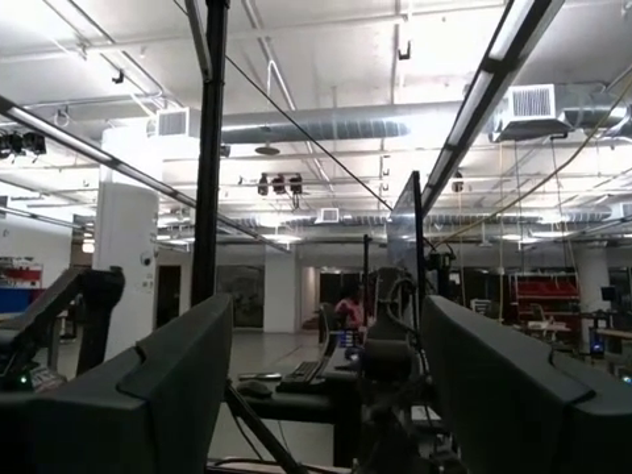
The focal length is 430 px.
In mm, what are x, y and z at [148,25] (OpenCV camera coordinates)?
(-1181, -1486, 2937)

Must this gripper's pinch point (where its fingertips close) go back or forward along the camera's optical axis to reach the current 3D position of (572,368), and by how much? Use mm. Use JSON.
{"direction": "back", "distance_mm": 39}

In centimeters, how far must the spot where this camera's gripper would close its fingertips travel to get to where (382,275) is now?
65.1

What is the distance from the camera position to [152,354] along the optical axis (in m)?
0.070

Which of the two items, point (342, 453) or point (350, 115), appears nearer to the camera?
point (342, 453)

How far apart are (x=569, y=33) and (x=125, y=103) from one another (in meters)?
3.587

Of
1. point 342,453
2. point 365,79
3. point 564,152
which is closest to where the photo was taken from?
point 342,453

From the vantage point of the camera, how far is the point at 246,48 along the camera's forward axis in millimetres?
3161

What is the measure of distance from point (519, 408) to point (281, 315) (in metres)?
5.130

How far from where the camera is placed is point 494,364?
0.248 ft

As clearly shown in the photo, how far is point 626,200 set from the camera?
17.637ft

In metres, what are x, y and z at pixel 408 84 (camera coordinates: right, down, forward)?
(0.761, -1.254, 3.593)

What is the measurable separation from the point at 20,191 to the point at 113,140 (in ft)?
5.884

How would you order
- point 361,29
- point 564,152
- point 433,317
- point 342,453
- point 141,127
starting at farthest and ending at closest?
point 564,152
point 141,127
point 361,29
point 342,453
point 433,317

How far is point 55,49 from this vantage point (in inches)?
123.11

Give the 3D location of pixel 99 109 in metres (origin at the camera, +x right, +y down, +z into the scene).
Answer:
(-2.072, -1.216, 3.967)

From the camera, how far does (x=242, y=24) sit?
2.911 meters

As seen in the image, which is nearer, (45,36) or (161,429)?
(161,429)

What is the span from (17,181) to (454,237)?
5.202m

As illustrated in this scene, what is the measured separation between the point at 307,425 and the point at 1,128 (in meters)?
4.538

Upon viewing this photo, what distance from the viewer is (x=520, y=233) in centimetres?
536.4

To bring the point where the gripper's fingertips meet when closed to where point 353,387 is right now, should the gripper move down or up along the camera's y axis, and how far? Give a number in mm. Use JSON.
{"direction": "down", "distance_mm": 404}

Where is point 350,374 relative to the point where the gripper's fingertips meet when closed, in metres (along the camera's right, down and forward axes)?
(0.094, 0.372, 1.114)

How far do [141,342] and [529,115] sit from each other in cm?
401.9

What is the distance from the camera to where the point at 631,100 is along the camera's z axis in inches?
149.21

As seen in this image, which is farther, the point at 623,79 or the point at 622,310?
the point at 622,310

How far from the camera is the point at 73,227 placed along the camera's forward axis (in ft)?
16.805
